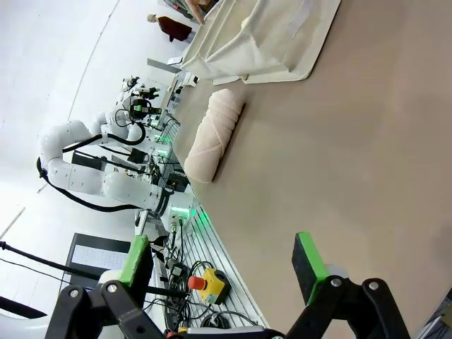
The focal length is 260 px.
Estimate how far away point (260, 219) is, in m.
0.392
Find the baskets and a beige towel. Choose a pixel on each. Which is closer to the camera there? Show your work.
Baskets: pixel (268, 39), depth ≈ 34.0 cm
Beige towel: pixel (215, 135), depth ≈ 55.5 cm
Comparison: 34.0 < 55.5
Closer: baskets
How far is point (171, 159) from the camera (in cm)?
212.0
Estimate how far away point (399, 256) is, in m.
0.180
